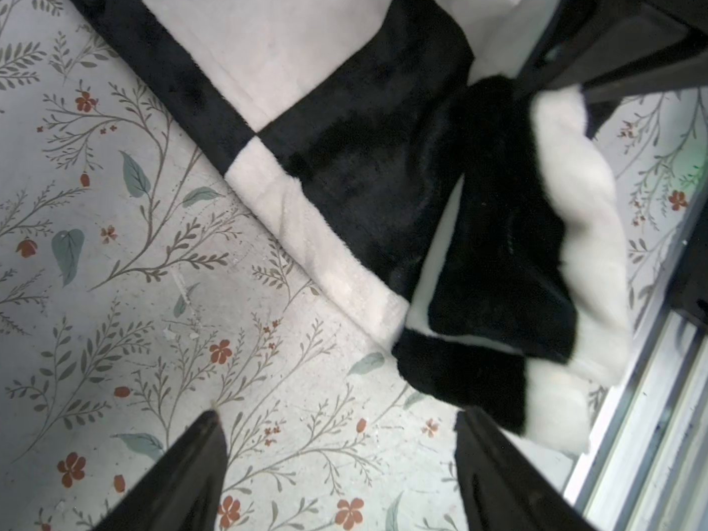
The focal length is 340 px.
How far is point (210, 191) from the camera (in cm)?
22.5
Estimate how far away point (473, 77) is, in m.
0.224
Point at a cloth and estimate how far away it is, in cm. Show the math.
Position in the image: (432, 192)
Endpoints: (266, 226), (481, 36)
Apparent span = √((481 - 266)² + (226 - 36)²) = 287 px
Real span ≈ 20.4 cm
Distance = focal length × real span / apparent span = 340 × 20.4 / 287 = 24.2 cm
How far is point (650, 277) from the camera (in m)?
0.240
